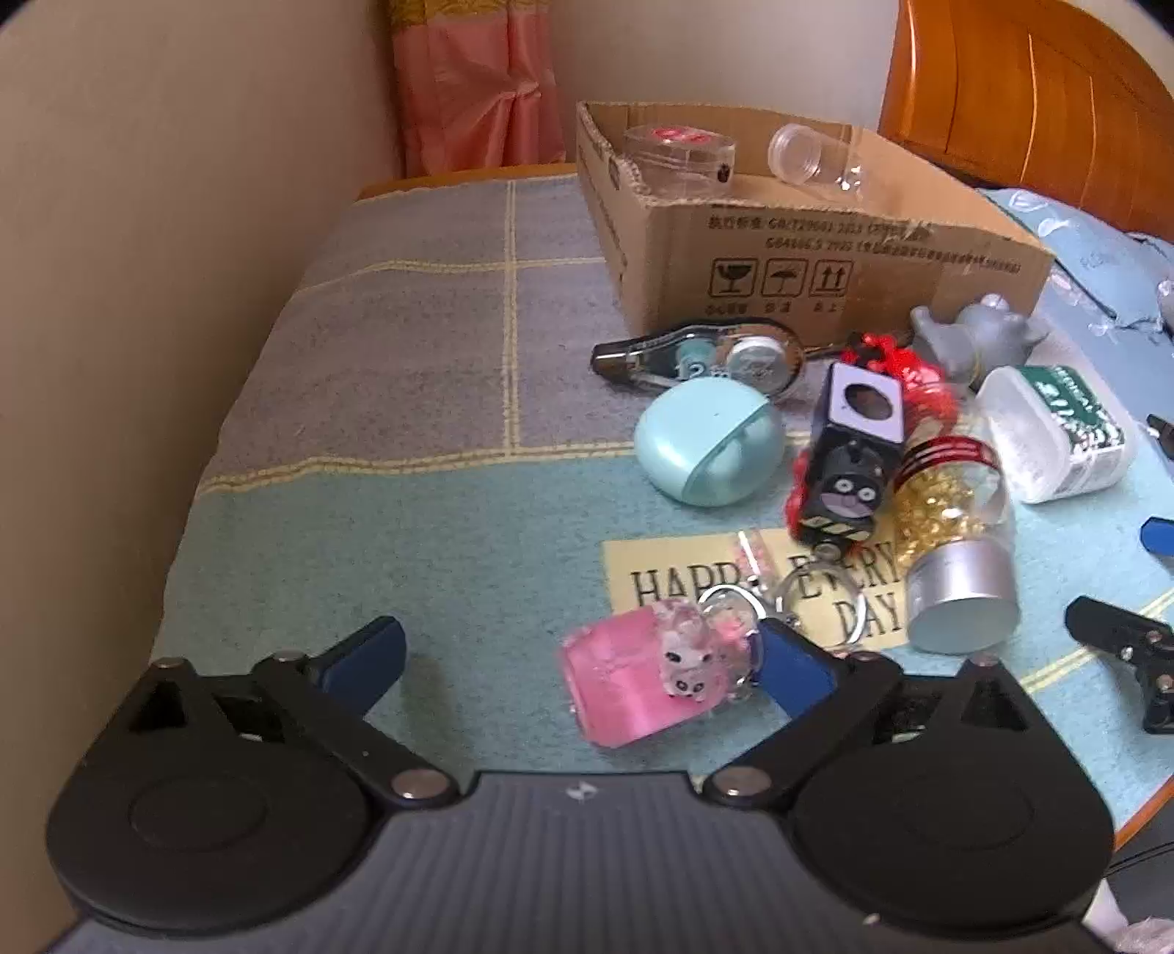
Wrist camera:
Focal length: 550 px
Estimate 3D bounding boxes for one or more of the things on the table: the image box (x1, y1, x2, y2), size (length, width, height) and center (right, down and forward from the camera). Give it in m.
1. pink keychain: [561, 598, 732, 748]; [0.036, 0.029, 0.034]; [0.013, 0.052, 0.131] m
2. light blue oval case: [634, 377, 785, 506]; [0.052, 0.044, 0.022]; [0.043, -0.010, 0.191] m

